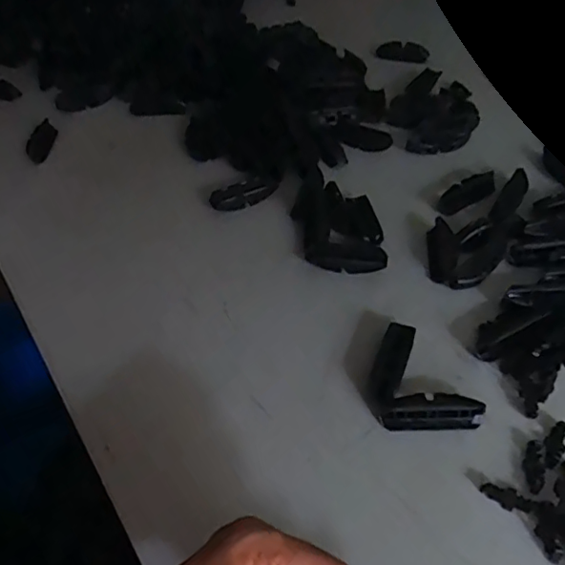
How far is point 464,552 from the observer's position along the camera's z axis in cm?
34.7

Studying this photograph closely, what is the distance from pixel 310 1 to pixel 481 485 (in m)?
0.90

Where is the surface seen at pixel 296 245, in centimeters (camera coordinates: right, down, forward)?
(1.3, -3.4, 54.0)

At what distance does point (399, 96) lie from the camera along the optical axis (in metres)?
0.71

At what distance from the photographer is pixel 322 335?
1.548 ft

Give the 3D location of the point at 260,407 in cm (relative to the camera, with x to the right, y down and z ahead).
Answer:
(-1.7, 9.3, 42.9)

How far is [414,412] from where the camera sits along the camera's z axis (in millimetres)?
407

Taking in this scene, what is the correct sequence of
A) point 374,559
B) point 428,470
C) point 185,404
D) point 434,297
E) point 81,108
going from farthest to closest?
point 81,108 → point 434,297 → point 185,404 → point 428,470 → point 374,559

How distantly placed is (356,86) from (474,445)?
0.48 meters

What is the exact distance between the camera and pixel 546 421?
1.327ft

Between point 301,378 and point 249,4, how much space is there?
0.71 metres

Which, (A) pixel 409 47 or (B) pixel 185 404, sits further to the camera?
(A) pixel 409 47

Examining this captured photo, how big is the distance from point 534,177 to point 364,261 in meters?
0.22

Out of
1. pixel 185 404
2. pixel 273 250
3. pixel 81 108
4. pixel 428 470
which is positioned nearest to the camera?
pixel 428 470

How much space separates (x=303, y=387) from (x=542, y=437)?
0.559ft

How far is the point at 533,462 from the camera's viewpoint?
0.39 metres

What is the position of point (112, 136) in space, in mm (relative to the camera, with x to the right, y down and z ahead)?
(-218, -187, 736)

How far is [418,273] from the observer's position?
0.51 m

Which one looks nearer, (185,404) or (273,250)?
(185,404)

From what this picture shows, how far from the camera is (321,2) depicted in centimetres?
102.0

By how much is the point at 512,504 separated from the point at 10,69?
86.5cm

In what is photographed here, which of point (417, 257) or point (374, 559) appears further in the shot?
point (417, 257)

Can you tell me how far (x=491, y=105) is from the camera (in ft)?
2.24
